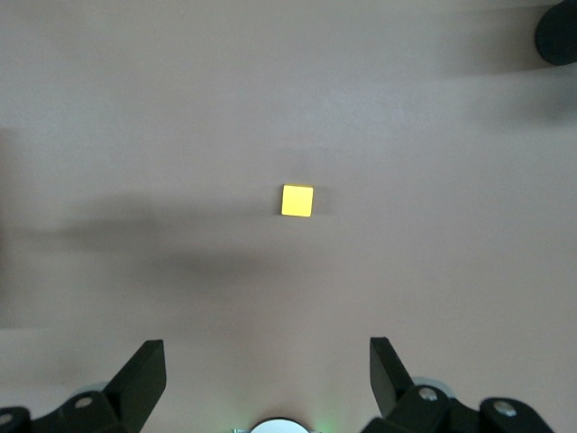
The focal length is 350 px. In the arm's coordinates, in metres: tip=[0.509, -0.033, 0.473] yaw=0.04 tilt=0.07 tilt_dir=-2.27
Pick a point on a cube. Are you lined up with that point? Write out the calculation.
Cube: pixel (298, 200)
Where the gripper would land: (293, 210)
Offset right in the picture ≈ 0.008 m
Offset up in the picture ≈ 0.018 m
Picture right, in the arm's axes = (cos(yaw), sin(yaw)) = (cos(0.04), sin(0.04)) = (0.999, 0.040)
Picture up, in the arm's axes = (-sin(yaw), cos(yaw)) = (-0.040, 0.999)
Move = offset right * picture right + offset up * picture up = 0.008 * (0.999, 0.040) + 0.018 * (-0.040, 0.999) = (0.007, 0.018) m
Goal = tip + move = (0.509, -0.033) + (0.007, 0.018) = (0.516, -0.015) m
Distance to move = sqrt(0.007^2 + 0.018^2) = 0.019 m
Lined up (within 0.02 m)? 0.019 < 0.02, so yes
